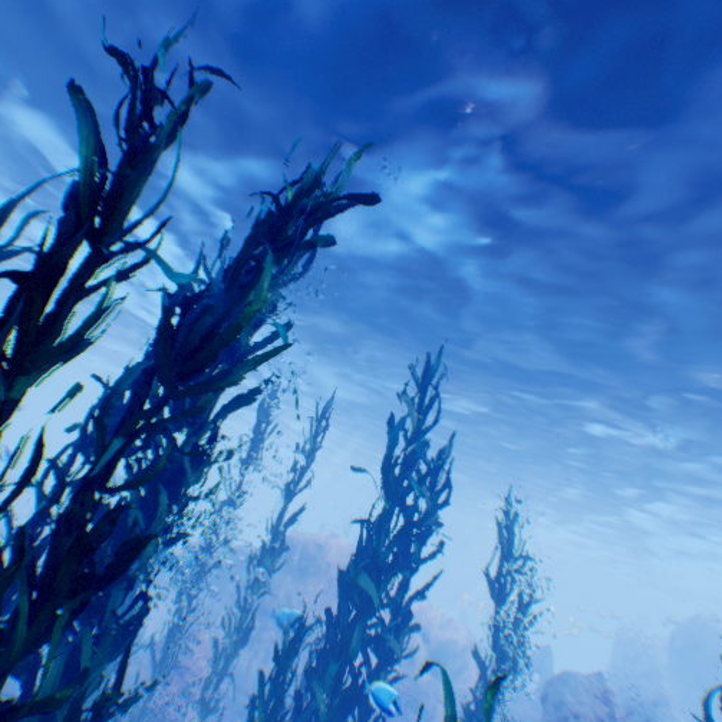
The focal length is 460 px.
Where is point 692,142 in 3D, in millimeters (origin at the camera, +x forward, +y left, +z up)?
(7021, -5020, 3323)

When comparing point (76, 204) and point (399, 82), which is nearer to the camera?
point (76, 204)

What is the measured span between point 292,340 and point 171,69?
512 inches

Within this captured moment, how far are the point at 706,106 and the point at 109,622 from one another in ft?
30.8

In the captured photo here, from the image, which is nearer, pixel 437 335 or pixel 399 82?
pixel 399 82

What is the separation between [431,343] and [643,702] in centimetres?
2035

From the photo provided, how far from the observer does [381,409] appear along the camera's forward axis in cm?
2650

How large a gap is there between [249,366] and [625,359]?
13.0m

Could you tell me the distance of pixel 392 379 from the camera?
21195 mm

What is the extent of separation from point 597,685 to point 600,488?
14718mm

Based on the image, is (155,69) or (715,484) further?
(715,484)

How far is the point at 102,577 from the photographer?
276 centimetres

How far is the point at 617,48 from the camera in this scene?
6173mm

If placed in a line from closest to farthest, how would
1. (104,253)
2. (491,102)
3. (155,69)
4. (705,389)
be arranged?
1. (104,253)
2. (155,69)
3. (491,102)
4. (705,389)

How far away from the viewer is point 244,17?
7.45 m

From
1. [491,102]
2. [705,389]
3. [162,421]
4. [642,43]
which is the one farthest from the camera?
[705,389]

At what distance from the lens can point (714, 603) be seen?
53.0 meters

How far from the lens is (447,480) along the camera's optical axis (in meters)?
7.84

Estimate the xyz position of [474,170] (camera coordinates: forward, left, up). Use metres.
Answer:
(8.80, -2.16, 3.68)

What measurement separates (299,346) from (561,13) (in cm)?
1677

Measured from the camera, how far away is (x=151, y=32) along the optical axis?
326 inches

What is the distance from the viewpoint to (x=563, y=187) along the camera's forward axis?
850 cm

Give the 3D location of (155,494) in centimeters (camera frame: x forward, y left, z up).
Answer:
(432, 195, -125)
